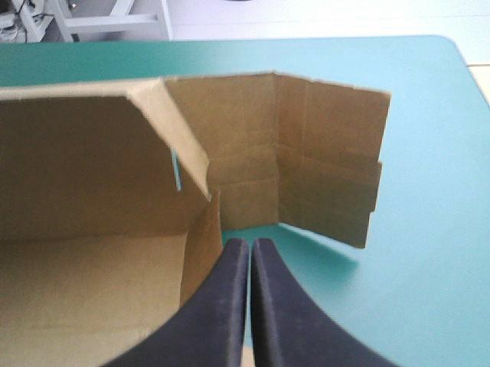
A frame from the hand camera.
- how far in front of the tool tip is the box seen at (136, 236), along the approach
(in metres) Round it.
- Roughly 0.26 m.
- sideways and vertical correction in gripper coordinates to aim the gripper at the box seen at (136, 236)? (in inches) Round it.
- It's 5 in left and 6 in down in the gripper's frame.
